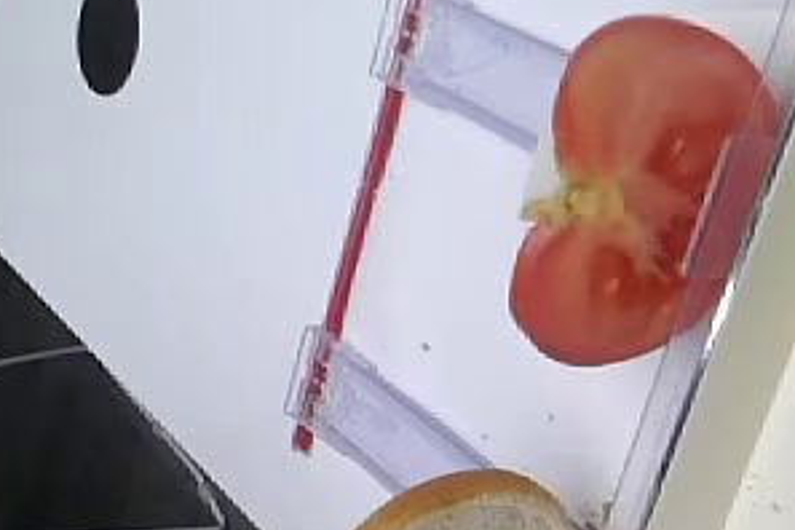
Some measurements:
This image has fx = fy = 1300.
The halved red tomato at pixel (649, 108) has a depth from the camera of 32.7 centimeters.
